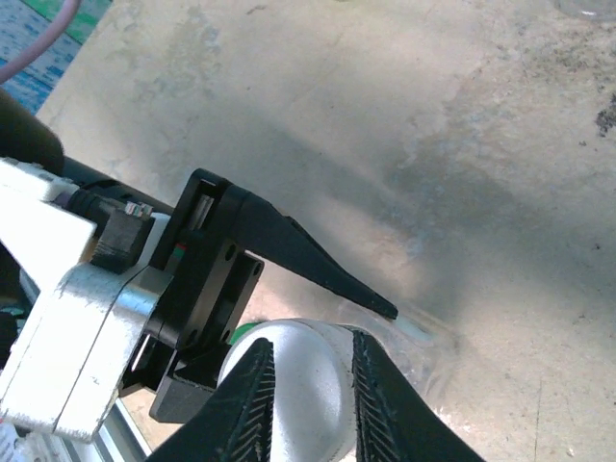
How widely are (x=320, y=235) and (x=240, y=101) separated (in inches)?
6.48

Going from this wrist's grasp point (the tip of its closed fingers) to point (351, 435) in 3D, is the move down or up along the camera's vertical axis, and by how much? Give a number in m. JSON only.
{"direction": "down", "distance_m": 0.020}

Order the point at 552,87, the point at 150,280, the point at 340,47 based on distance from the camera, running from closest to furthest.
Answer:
the point at 150,280
the point at 552,87
the point at 340,47

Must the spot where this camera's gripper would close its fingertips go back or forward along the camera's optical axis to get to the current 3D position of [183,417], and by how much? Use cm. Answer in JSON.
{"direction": "forward", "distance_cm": 5.4}

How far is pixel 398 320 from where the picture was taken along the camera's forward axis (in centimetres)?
24.9

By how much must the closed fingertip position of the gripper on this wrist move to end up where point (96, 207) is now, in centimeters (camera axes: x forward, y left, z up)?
(0.7, 5.9, 3.8)

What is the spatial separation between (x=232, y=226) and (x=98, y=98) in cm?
42.2

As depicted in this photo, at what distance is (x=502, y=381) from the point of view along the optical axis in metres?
0.22

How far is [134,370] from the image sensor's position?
0.16 m

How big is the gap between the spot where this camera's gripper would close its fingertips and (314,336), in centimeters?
0.7

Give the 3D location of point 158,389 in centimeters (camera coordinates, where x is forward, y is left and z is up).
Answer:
(15.1, 6.0, -6.5)

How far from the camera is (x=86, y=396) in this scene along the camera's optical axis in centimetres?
9.1

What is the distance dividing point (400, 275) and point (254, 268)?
10.9 cm

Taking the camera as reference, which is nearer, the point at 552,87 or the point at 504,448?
the point at 504,448

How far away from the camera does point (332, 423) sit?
0.09 metres

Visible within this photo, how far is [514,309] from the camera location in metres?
0.22

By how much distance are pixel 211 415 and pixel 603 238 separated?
24.2 cm

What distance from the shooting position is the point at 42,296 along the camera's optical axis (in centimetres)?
9.3

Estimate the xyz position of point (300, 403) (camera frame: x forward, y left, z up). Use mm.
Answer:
(97, 2, -45)

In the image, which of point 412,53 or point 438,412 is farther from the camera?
point 412,53

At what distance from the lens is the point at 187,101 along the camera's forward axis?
0.40 m

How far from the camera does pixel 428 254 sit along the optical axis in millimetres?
252

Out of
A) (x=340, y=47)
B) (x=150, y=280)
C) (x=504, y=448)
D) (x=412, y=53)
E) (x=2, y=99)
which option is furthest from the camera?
(x=340, y=47)

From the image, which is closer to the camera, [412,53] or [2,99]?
[2,99]

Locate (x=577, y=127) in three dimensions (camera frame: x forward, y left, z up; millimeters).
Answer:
(235, -169, 64)

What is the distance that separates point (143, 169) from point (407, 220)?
11.07 inches

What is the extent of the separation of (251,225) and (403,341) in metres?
0.14
